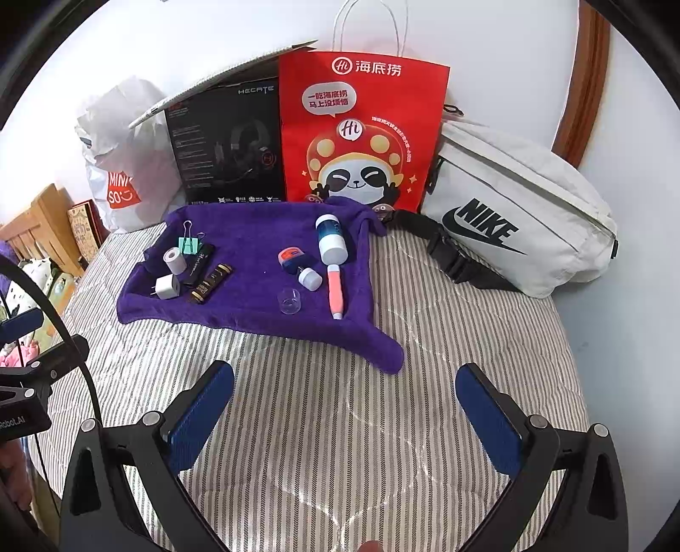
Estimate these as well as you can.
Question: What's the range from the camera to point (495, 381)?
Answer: 0.264 metres

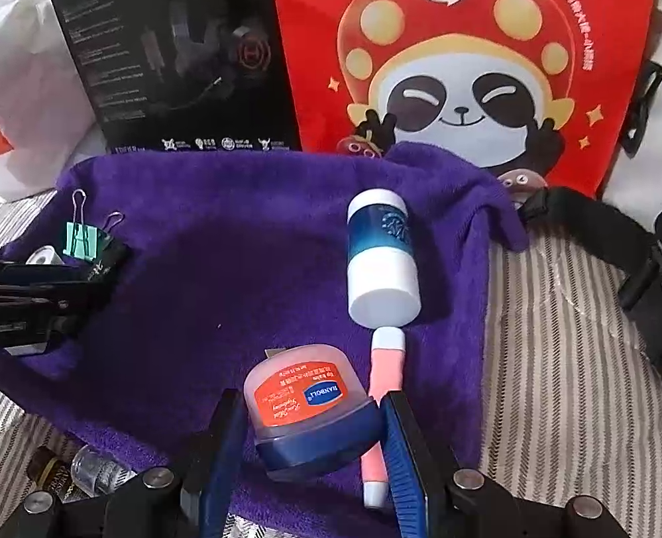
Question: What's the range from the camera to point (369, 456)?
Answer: 0.158 metres

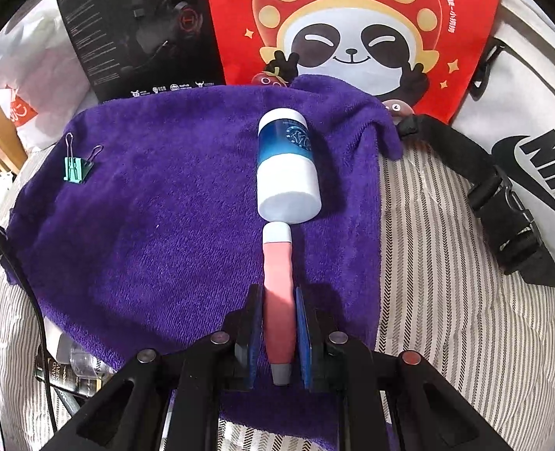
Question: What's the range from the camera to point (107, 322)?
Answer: 0.121 metres

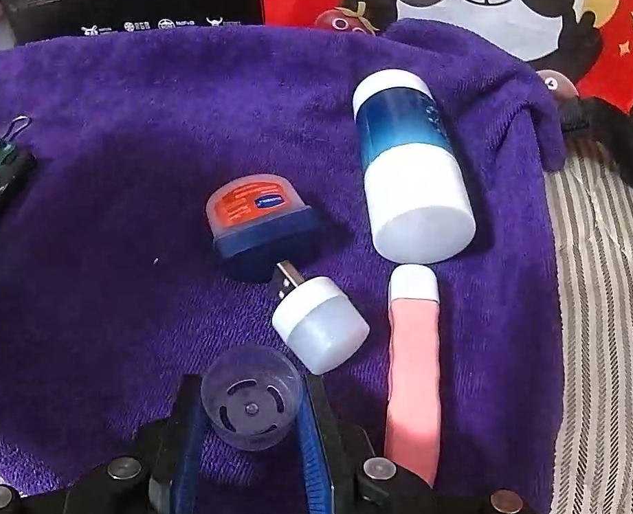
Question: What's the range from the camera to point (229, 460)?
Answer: 0.115 metres

